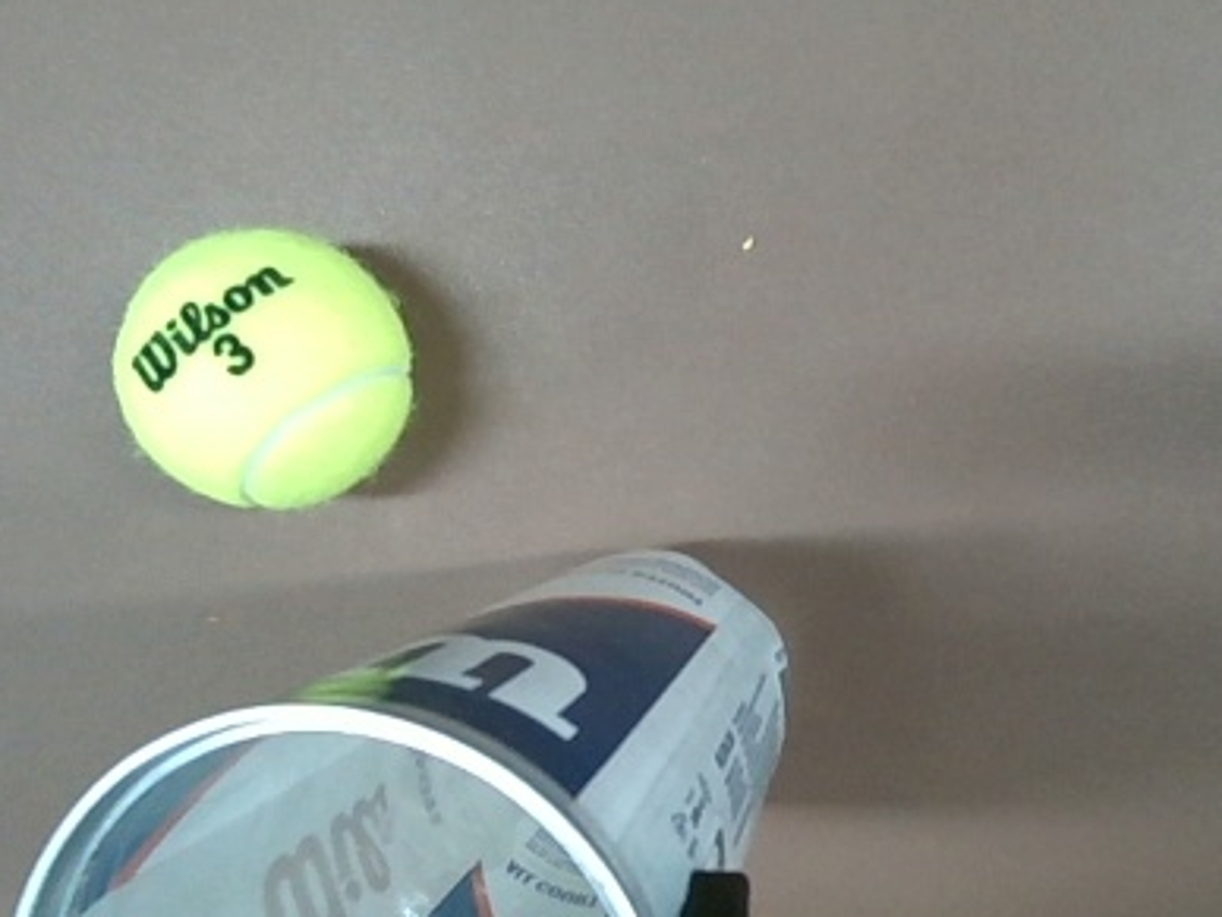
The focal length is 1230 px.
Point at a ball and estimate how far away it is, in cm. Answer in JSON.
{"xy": [262, 360], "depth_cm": 27.3}
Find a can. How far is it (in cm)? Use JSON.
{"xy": [388, 846], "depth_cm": 20.6}
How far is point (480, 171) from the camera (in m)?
0.324
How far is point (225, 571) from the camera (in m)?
0.344
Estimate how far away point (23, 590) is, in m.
0.347
